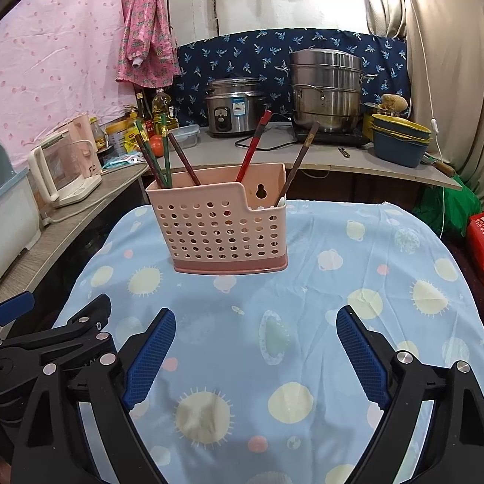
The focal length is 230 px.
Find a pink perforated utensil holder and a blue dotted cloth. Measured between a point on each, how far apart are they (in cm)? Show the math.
Pink perforated utensil holder: at (214, 229), depth ≈ 30.2 cm
Blue dotted cloth: at (255, 395), depth ≈ 21.0 cm
Difference in the image plane ≈ 19.0 cm
Depth difference = 30.2 − 21.0 = 9.2 cm
Total distance = √(difference in the image plane² + depth difference²) = √(19.0² + 9.2²) = 21.1 cm
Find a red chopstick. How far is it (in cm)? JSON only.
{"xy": [266, 116], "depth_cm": 25.6}
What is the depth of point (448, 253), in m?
0.313
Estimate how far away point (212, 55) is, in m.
0.826
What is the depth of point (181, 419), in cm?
18.8
